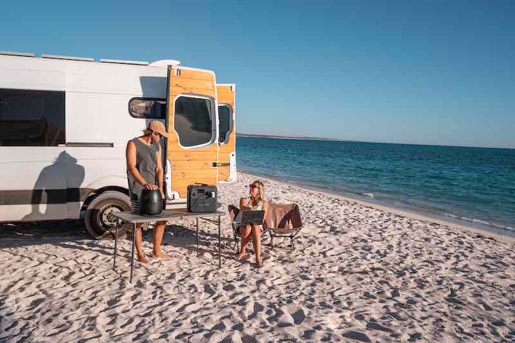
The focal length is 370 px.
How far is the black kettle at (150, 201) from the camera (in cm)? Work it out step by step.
Edges: (150, 188), (150, 215)
True size: about 32.1 cm
Size in pixels = 215 - 188 = 27 px
Distance = focal length * true size / size in pixels = 370 * 32.1 / 27 = 439.9 cm
